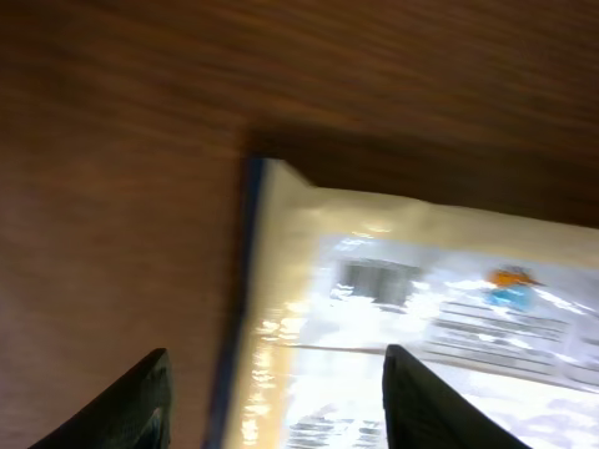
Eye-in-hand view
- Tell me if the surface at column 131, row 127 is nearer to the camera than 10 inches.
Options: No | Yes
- Yes
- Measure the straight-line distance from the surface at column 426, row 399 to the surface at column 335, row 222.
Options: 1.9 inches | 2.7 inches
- 2.7 inches
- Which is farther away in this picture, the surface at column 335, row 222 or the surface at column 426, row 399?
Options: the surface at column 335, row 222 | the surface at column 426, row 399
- the surface at column 335, row 222
